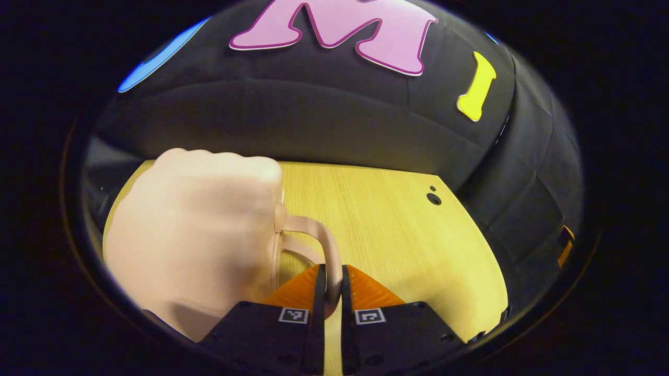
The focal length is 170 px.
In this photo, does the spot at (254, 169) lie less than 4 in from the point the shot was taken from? no
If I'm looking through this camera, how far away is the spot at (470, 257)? about 330 mm
